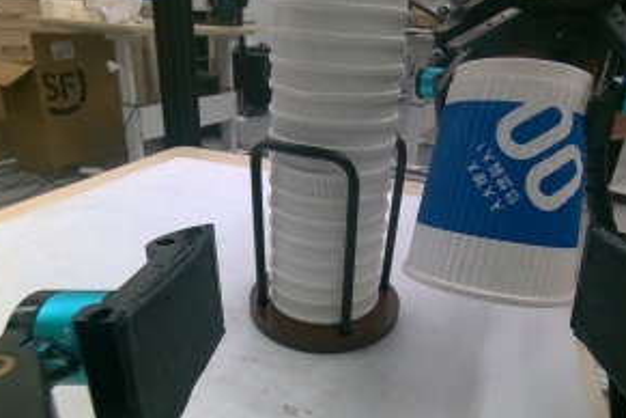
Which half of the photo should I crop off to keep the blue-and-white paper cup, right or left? left
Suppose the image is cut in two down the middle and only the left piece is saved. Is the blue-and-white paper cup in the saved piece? no
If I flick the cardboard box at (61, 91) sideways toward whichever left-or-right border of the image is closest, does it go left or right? left
